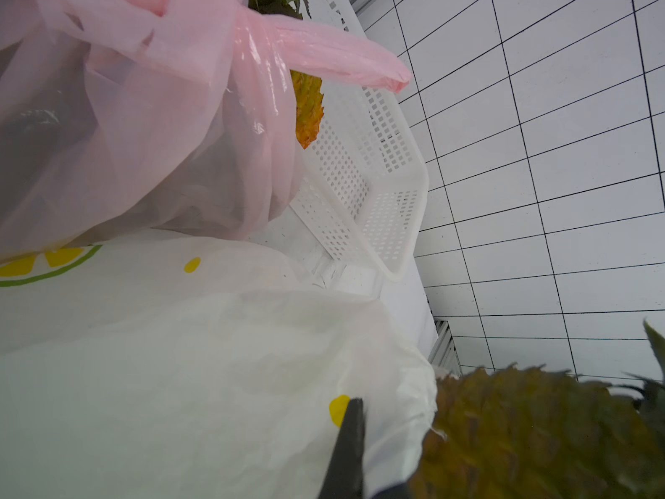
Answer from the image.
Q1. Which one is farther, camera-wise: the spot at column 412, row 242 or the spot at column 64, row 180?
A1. the spot at column 412, row 242

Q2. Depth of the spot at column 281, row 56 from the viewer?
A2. about 5.8 in

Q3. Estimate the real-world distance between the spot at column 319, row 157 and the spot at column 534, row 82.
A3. about 15.4 in

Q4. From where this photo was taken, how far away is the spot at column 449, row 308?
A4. about 27.1 in

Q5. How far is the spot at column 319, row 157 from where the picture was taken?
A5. about 17.8 in

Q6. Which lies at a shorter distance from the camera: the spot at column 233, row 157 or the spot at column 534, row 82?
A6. the spot at column 233, row 157

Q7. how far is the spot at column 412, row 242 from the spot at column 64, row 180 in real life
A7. about 14.5 in

